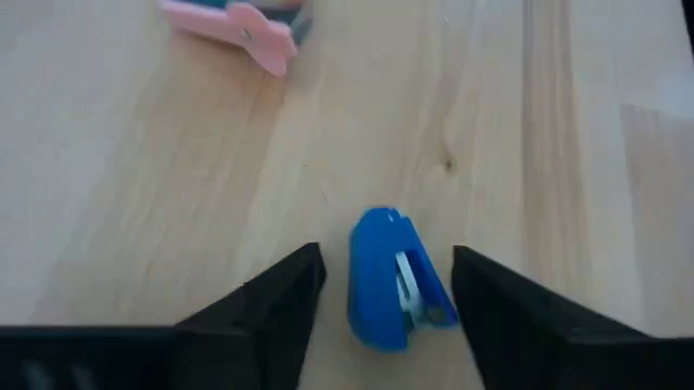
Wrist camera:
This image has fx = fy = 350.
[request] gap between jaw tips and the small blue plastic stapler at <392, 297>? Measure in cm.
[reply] 2.1
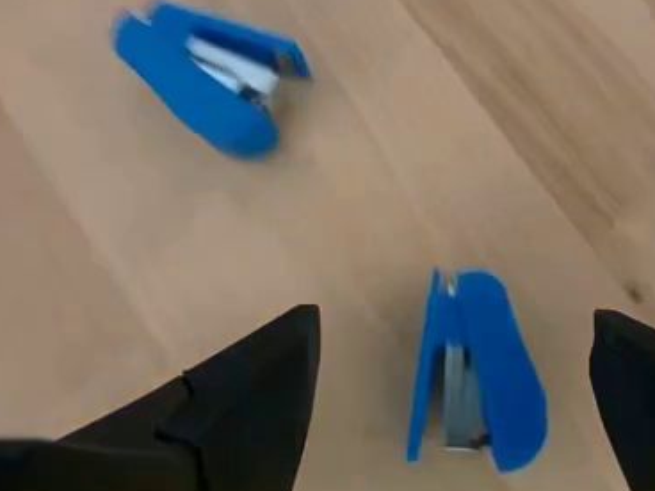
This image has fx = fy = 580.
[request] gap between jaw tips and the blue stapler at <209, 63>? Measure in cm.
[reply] 7.7
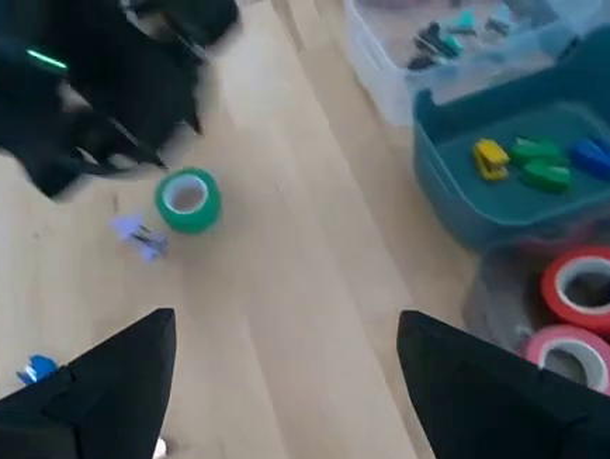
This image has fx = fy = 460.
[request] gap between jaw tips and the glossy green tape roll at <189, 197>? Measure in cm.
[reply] 35.9
